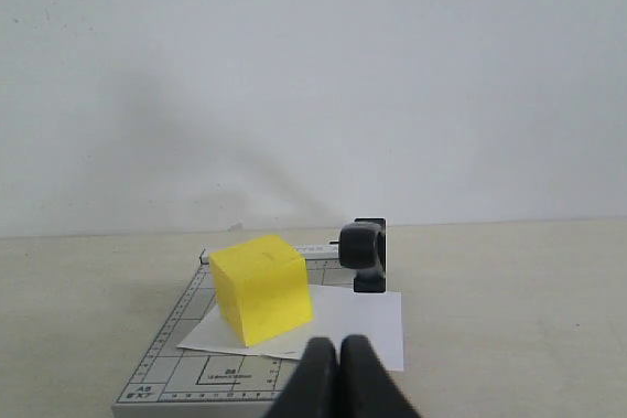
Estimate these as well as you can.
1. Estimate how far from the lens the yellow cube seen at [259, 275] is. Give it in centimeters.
41.9 centimeters
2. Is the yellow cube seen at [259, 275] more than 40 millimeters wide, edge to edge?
Yes
